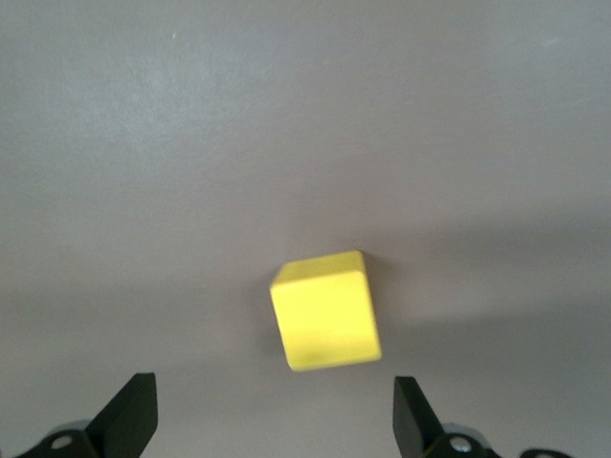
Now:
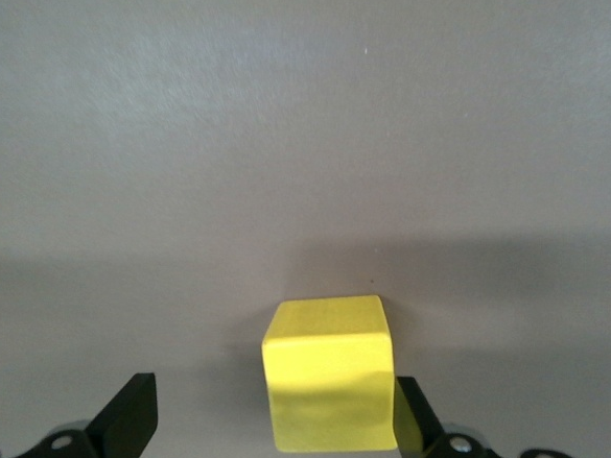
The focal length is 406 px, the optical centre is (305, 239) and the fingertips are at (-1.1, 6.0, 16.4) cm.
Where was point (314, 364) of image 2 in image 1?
[312, 300]
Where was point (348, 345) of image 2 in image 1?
[335, 284]
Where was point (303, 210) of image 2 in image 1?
[293, 189]
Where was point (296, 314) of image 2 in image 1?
[295, 270]
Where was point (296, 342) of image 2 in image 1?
[296, 283]
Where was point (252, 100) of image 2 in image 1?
[244, 109]
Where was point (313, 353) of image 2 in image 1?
[310, 291]
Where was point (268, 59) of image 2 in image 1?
[255, 76]
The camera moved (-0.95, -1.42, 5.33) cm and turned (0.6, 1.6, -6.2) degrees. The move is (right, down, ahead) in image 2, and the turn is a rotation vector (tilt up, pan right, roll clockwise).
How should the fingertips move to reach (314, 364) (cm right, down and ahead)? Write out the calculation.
Match in image 1: (312, 300)
Lens distortion: small
With the camera's turn undone = (312, 300) rotated by (-0.6, -1.6, 6.2) degrees = (294, 304)
Shift in y = 304 − 364 = -60 px
Pixels from centre = 304 − 239 = 65 px
Depth = (focal length × move down − pixels from centre × move ahead) / shift = (406 × (-1.42) − 65 × 5.33) / (-60) = (-576.52 − 346.45) / (-60) = -922.97 / (-60) = 15.4 cm
Right of the camera = (x − centre x) × depth / focal length = (314 − 305) × 15.4 / 406 = 0.3 cm
Down from the camera = (y − centre y) × depth / focal length = (364 − 239) × 15.4 / 406 = 4.7 cm
Offset = (right, down, depth) − fingertips = (0.3, 4.7, 15.4) − (-1.1, 6.0, 16.4) = (1.4, -1.3, -1.0) cm
Between the fingers? maybe
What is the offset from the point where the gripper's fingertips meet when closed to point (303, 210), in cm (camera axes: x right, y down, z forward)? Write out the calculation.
Match in image 1: (293, 189)
Lens distortion: small
With the camera's turn undone = (293, 189) rotated by (-0.6, -1.6, 6.2) degrees = (287, 192)
Shift in y = 192 − 210 = -18 px
Pixels from centre = 192 − 239 = -47 px
Depth = (focal length × move down − pixels from centre × move ahead) / shift = (406 × (-1.42) − (-47) × 5.33) / (-18) = (-576.52 − (-250.51)) / (-18) = -326.01 / (-18) = 18.1 cm
Right of the camera = (x − centre x) × depth / focal length = (303 − 305) × 18.1 / 406 = -0.1 cm
Down from the camera = (y − centre y) × depth / focal length = (210 − 239) × 18.1 / 406 = -1.3 cm
Offset = (right, down, depth) − fingertips = (-0.1, -1.3, 18.1) − (-1.1, 6.0, 16.4) = (1.0, -7.3, 1.7) cm
Between the fingers? no
